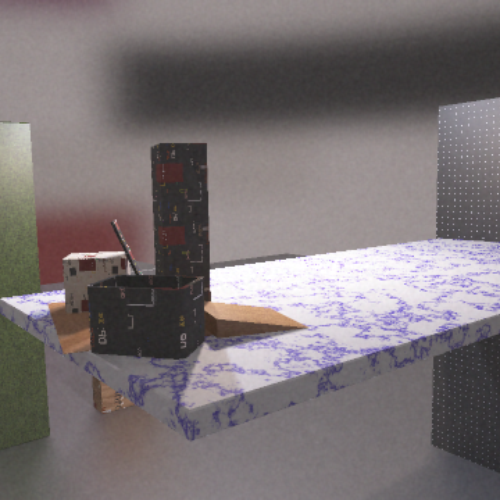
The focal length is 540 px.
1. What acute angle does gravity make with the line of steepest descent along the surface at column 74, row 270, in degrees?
Approx. 0 deg.
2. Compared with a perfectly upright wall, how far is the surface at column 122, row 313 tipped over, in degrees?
Approx. 0 deg.
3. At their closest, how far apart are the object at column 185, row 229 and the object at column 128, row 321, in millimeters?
Approx. 105 mm.
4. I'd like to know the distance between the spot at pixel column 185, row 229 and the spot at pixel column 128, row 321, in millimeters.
Approx. 231 mm.
